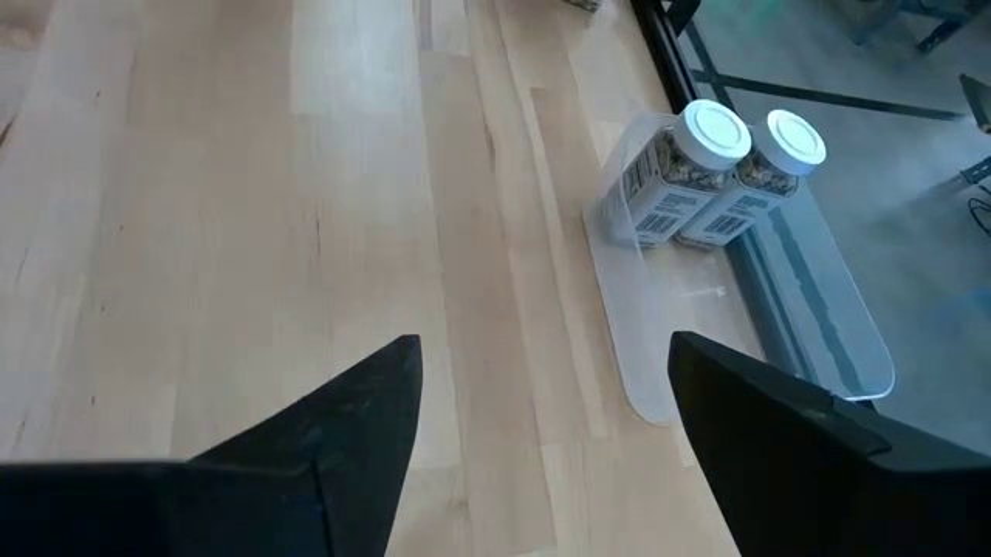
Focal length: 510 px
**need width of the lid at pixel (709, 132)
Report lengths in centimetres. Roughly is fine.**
4 cm or so.

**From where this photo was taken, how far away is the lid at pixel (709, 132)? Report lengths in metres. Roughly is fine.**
Depth: 0.29 m.

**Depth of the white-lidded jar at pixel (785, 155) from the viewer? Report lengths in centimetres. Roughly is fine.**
31 cm or so.

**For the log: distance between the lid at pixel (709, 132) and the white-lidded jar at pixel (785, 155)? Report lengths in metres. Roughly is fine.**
The distance is about 0.06 m.

